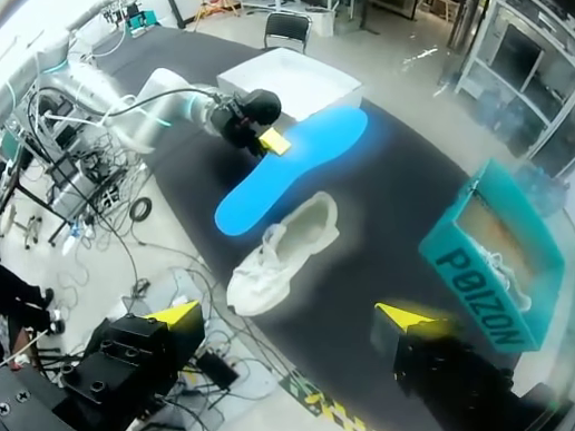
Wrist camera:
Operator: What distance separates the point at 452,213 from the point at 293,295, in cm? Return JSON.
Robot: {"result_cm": 37.0}
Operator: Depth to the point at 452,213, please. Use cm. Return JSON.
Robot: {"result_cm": 39.0}
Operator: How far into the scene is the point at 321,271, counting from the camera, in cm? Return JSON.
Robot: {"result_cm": 48.2}
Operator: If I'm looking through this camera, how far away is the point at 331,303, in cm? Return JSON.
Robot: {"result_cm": 45.2}
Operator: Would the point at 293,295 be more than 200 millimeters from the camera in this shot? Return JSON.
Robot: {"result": true}
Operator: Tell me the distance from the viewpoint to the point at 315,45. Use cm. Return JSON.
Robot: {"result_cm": 240.8}
